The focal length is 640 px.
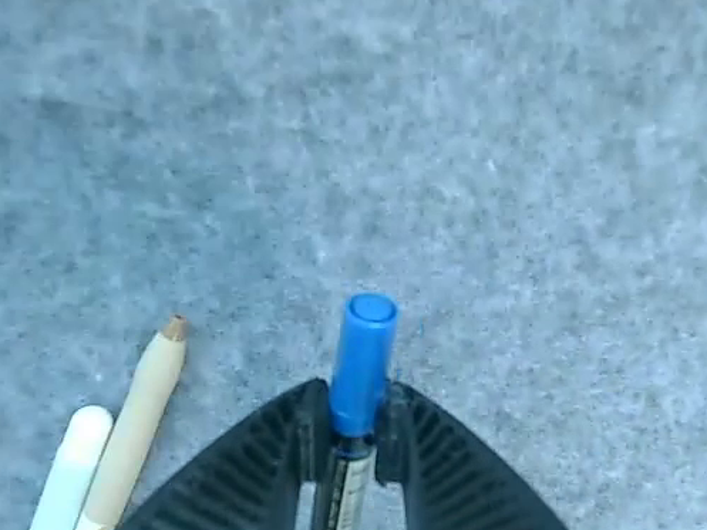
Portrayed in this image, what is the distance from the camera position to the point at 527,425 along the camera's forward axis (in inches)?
6.57

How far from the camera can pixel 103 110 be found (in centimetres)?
16.0

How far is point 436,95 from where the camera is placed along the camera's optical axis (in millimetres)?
148

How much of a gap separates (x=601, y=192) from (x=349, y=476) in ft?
0.285

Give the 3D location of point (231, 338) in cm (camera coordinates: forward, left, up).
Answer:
(17.1, 3.2, -2.0)

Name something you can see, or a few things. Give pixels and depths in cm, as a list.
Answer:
- blue-capped pen (362, 350): 11.4 cm
- white pen (61, 492): 18.4 cm

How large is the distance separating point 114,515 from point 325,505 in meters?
0.090

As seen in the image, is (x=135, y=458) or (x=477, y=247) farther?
(x=135, y=458)

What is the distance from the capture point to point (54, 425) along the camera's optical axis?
186mm

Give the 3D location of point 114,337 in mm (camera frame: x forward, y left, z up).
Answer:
(176, 64, -19)

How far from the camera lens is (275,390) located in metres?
0.174

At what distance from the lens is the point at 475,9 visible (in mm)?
142

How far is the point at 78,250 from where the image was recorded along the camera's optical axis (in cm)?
17.1

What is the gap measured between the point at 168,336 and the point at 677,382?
0.427 feet

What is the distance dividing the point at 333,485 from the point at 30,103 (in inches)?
4.62

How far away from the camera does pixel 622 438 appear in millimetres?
164

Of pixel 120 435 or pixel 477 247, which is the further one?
pixel 120 435
